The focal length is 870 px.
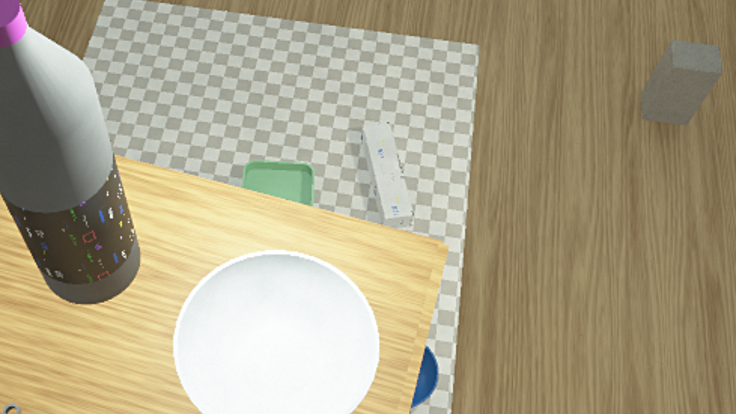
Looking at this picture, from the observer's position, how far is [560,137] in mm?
2640

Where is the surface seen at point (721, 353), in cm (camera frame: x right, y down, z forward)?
(89.7, 37.4, 232.5)

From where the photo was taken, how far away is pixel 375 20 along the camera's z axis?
9.257 ft

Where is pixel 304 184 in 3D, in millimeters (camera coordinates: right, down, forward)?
(-109, -39, 1502)

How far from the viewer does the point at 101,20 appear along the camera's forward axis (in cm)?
165.9

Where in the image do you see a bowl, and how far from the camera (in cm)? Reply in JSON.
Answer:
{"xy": [276, 347], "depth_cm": 72.6}

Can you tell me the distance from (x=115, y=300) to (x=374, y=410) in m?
0.241

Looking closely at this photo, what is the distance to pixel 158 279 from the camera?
29.63 inches

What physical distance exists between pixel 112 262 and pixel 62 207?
0.106m

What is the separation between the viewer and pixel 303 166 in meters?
1.503

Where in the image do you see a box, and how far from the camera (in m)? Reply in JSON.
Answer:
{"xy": [387, 175], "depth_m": 1.485}

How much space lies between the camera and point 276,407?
699 millimetres

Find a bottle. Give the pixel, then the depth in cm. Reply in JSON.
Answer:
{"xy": [48, 154], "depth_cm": 54.8}

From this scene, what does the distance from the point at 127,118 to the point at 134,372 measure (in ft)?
3.024

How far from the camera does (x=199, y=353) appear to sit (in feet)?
2.296

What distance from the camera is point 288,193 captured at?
4.887ft

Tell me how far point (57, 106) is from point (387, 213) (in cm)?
94.2
